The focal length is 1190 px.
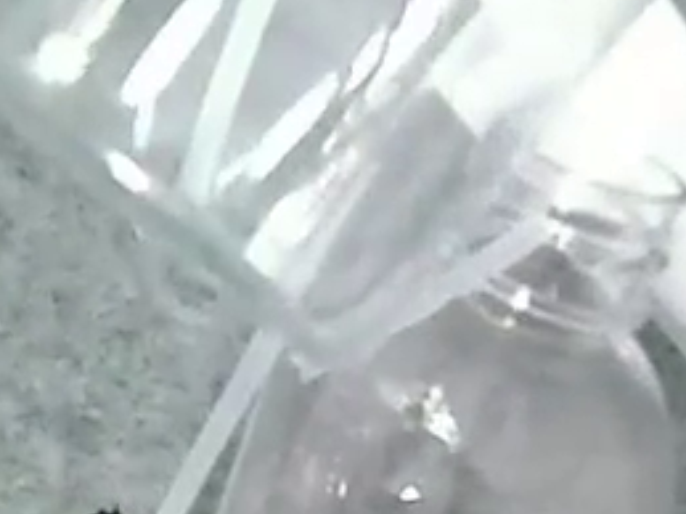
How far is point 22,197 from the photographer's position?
14.1cm

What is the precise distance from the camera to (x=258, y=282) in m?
0.144

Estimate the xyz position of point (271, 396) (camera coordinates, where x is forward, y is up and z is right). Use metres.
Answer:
(0.150, -0.018, -0.009)

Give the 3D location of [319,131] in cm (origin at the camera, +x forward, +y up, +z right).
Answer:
(13.8, 1.4, -0.3)

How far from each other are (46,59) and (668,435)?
0.089 metres

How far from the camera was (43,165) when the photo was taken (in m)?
0.140

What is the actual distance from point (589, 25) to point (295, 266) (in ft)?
0.138

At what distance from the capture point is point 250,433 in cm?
15.1

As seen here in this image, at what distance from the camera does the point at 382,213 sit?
0.141m

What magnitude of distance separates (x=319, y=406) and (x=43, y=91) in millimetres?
51

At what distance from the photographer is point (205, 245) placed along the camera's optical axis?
0.470 ft

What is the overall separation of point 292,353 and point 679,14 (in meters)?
0.058

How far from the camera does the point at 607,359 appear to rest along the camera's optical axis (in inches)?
5.88

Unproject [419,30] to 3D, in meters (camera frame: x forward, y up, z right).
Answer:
(0.135, 0.025, 0.008)

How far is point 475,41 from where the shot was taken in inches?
5.28

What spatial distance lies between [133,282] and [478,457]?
4.9cm

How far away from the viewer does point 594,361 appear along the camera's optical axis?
0.489 feet

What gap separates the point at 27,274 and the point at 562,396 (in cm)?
6.8
